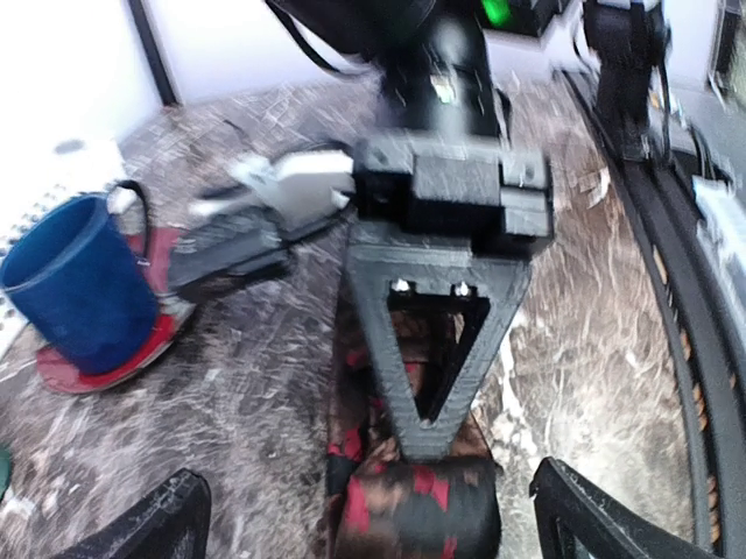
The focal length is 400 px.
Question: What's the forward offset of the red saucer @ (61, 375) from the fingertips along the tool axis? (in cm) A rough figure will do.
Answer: 10 centimeters

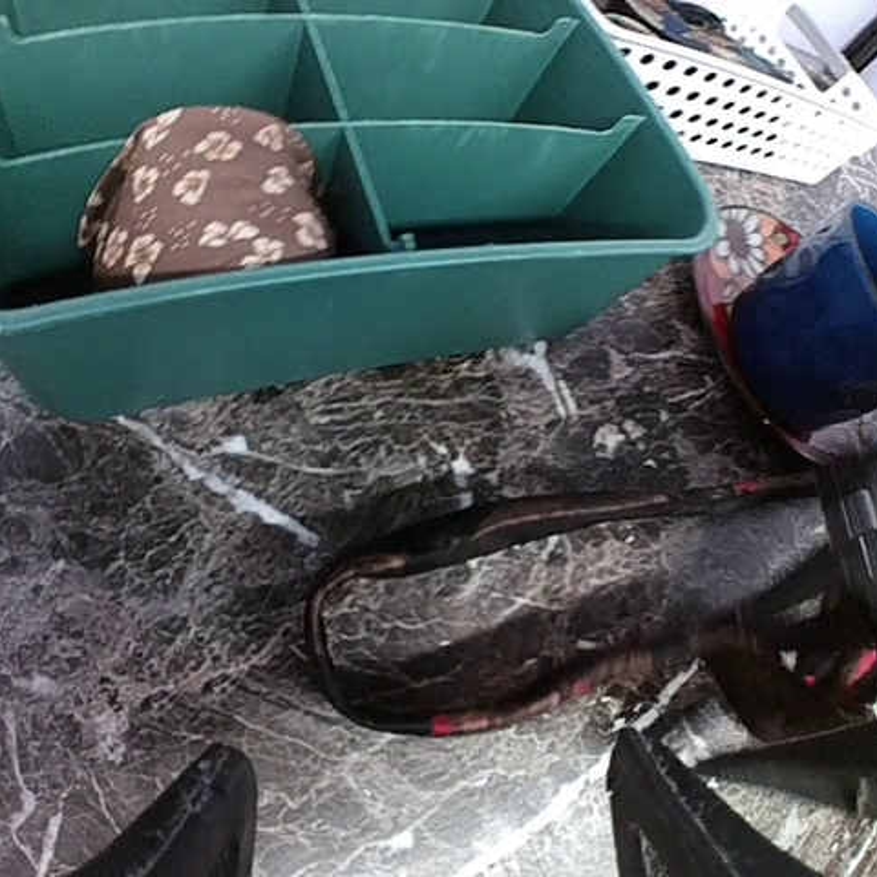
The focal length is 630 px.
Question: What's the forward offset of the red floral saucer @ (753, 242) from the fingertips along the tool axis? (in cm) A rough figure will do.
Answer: 27 centimeters

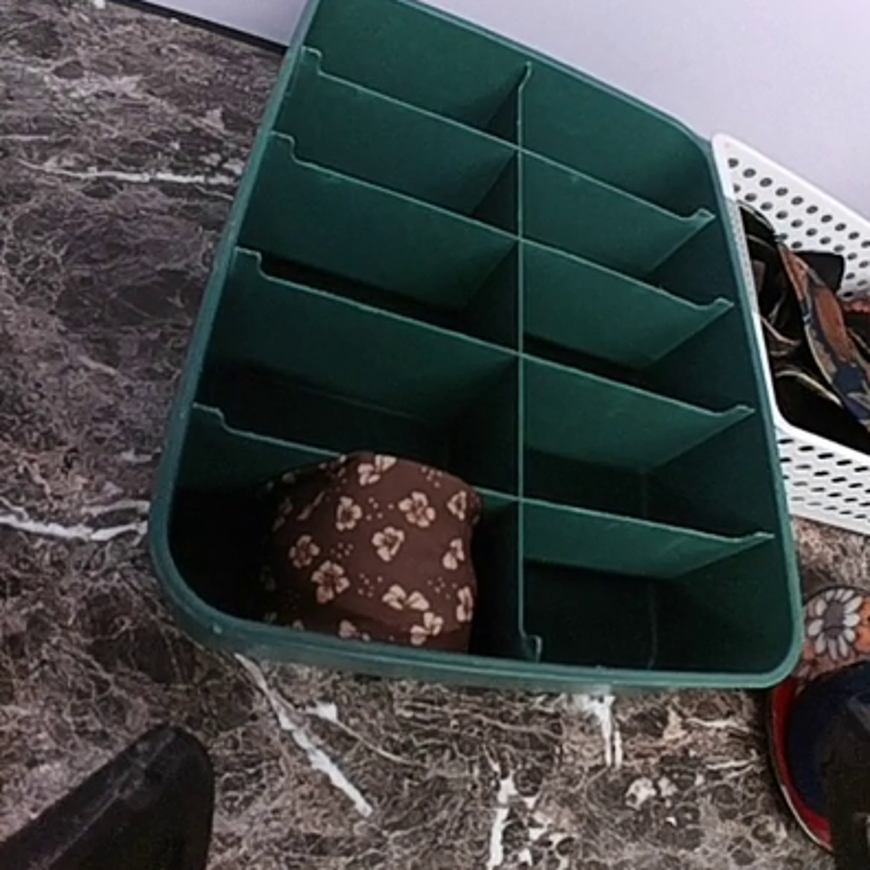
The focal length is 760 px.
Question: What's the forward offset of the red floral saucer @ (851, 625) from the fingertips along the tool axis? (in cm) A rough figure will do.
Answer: 24 centimeters

